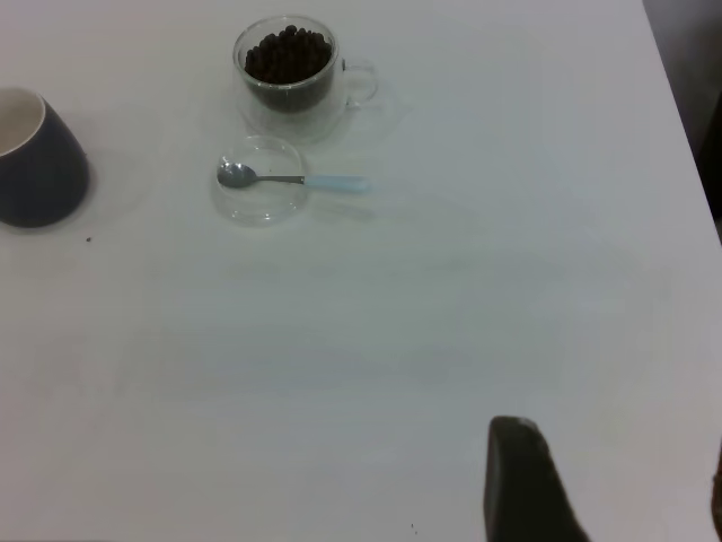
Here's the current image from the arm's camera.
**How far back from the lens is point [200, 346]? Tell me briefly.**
Looks like 50.4 centimeters.

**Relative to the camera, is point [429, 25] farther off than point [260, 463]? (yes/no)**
yes

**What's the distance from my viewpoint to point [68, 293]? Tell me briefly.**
Point [68, 293] sits about 53.1 centimeters away.

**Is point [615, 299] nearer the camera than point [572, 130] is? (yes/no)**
yes

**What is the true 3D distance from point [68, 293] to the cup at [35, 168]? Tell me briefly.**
About 9.8 centimeters.

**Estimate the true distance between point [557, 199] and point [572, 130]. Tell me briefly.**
Around 7.5 centimeters.

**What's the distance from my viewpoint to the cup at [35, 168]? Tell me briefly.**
It's about 52.8 centimeters away.

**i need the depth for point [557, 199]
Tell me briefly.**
55.5 centimeters, roughly.

